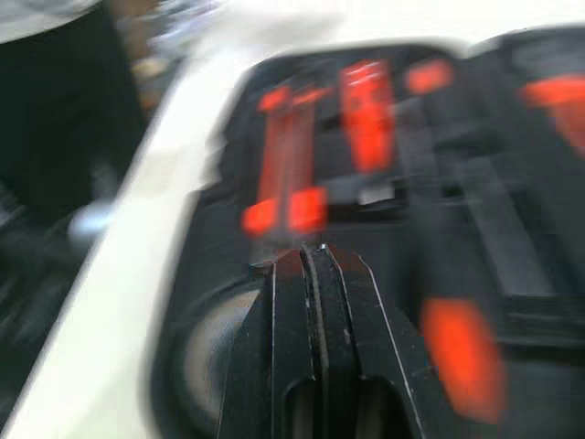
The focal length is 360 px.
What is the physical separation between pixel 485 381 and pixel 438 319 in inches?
0.87

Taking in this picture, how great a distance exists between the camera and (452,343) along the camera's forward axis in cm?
11.4

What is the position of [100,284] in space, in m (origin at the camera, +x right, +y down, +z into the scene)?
(-0.094, 0.032, 0.173)

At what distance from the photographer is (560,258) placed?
12.4 centimetres

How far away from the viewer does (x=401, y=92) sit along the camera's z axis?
0.213 metres

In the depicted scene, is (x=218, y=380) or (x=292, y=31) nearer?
(x=218, y=380)

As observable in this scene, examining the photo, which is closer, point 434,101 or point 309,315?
point 309,315

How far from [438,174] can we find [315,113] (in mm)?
84

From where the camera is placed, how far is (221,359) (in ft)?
0.393

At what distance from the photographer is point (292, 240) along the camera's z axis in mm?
150

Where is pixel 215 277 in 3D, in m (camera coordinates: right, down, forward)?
(-0.031, 0.023, 0.144)

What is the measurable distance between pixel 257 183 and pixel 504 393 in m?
0.128

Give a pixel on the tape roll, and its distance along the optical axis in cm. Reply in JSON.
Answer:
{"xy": [216, 357], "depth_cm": 12.1}

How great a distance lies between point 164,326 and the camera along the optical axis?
0.131 m

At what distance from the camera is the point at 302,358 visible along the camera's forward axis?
0.058 metres

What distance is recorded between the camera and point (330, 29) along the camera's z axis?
363 mm

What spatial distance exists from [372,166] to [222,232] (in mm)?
79

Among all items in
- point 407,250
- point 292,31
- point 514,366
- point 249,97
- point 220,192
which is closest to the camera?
point 514,366
